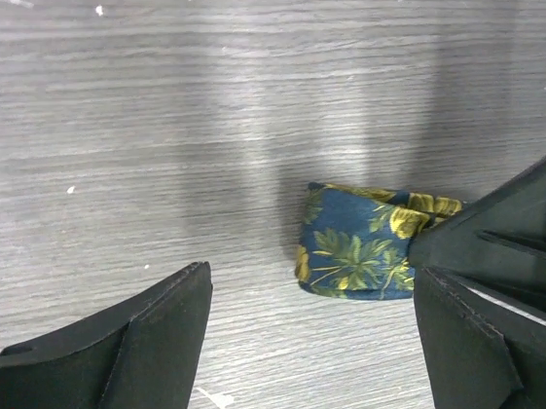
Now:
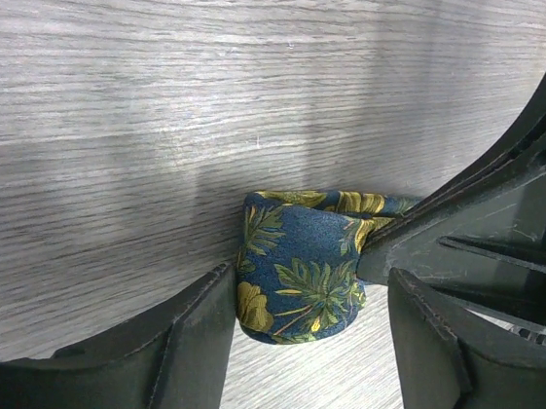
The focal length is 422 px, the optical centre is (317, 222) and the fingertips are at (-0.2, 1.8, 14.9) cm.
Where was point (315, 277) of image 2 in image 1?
[344, 245]
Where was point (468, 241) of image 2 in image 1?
[503, 235]
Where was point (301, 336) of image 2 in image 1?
[332, 290]
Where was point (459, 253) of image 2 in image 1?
[495, 247]
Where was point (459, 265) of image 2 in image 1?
[495, 259]
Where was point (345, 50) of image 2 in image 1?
[404, 76]
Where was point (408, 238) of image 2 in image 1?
[447, 229]
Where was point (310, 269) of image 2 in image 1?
[340, 237]
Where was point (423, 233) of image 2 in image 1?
[460, 225]
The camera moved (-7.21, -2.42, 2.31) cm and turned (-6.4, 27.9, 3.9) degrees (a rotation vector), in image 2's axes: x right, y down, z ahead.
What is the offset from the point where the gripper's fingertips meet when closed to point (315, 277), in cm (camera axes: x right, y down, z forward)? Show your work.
In image 1: (344, 245)
Lens distortion: small
Without the rotation = (344, 245) rotated by (6.4, -27.9, -3.9) degrees = (127, 202)
Disparity in x = 127 − 315 = -188 px
Pixels from centre = 127 − 317 = -190 px
Depth = (focal length × move right − pixels from centre × move ahead) ÷ disparity = (422 × (-7.21) − (-190) × 2.31) ÷ (-188) = (-3042.62 − (-438.9)) ÷ (-188) = -2603.72 ÷ (-188) = 13.8 cm
Right of the camera = (x − centre x) × depth ÷ focal length = (315 − 317) × 13.8 ÷ 422 = -0.1 cm
Down from the camera = (y − centre y) × depth ÷ focal length = (277 − 222) × 13.8 ÷ 422 = 1.8 cm
From the fingertips = (right, down, depth) − fingertips = (-0.1, 1.8, 13.8) − (-0.2, 1.8, 14.9) = (0.1, 0.0, -1.1) cm
Would closing now pinch that exact spot? yes
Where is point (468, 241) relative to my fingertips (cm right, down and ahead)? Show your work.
In image 1: (503, 235)
Lens distortion: small
Without the rotation = (503, 235) rotated by (6.4, -27.9, -3.9) degrees = (286, 183)
Disparity in x = 286 − 468 = -182 px
Pixels from centre = 286 − 317 = -31 px
Depth = (focal length × move right − pixels from centre × move ahead) ÷ disparity = (422 × (-7.21) − (-31) × 2.31) ÷ (-182) = (-3042.62 − (-71.61)) ÷ (-182) = -2971.01 ÷ (-182) = 16.3 cm
Right of the camera = (x − centre x) × depth ÷ focal length = (468 − 317) × 16.3 ÷ 422 = 5.8 cm
Down from the camera = (y − centre y) × depth ÷ focal length = (241 − 222) × 16.3 ÷ 422 = 0.7 cm
From the fingertips = (right, down, depth) − fingertips = (5.8, 0.7, 16.3) − (-0.2, 1.8, 14.9) = (6.0, -1.1, 1.4) cm
Would closing now pinch that exact spot? no
